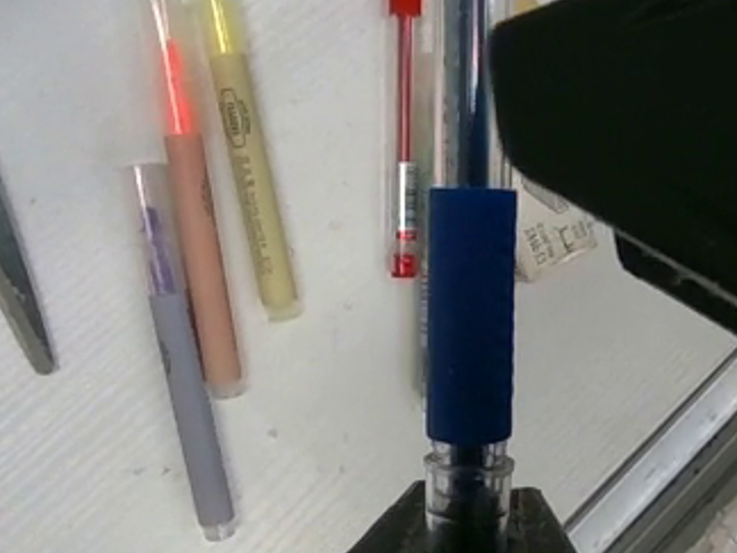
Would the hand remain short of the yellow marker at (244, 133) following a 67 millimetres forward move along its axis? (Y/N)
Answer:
Y
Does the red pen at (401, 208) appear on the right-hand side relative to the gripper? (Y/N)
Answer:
N
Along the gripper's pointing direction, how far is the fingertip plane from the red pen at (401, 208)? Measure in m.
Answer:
0.151 metres
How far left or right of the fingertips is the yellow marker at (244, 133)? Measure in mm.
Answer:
left by 73 millimetres
